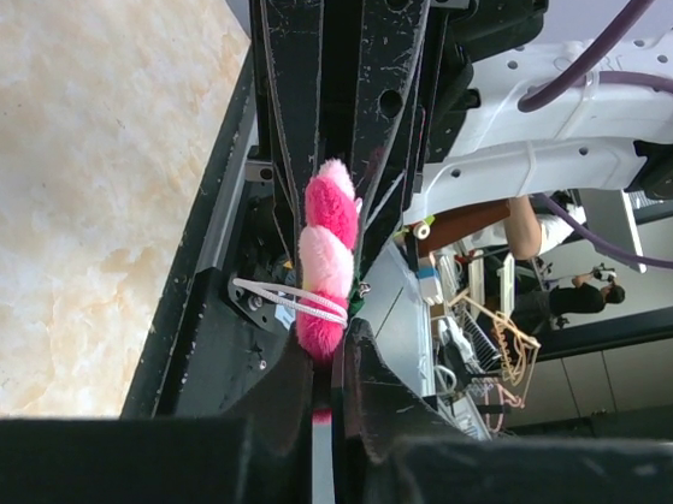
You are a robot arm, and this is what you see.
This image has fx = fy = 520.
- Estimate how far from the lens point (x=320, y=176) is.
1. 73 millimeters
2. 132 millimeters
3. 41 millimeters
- 2
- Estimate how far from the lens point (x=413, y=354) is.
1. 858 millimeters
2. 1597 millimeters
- 1
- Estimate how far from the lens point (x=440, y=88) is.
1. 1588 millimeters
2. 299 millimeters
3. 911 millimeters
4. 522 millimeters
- 2
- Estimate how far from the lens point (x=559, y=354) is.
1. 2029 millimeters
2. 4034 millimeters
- 2
